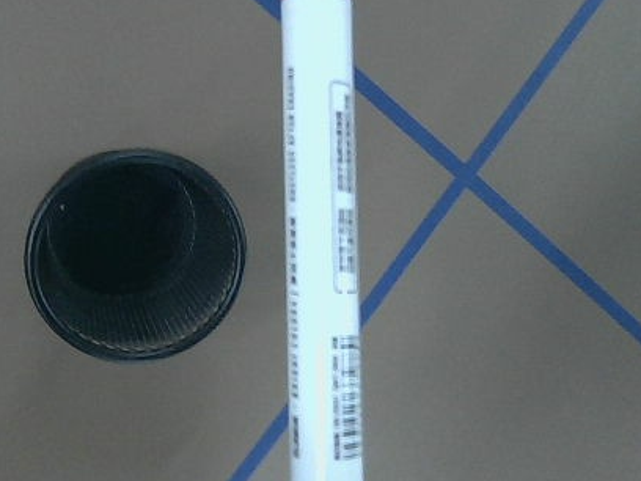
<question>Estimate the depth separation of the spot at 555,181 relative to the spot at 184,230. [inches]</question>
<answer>3.7</answer>
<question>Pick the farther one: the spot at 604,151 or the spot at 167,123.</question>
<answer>spot at 604,151</answer>
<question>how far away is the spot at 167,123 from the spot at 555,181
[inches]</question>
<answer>9.9</answer>
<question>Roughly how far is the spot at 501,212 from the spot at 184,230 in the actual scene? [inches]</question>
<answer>8.1</answer>
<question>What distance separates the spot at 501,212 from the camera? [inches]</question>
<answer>18.6</answer>
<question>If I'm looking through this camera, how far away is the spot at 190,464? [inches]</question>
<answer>17.1</answer>
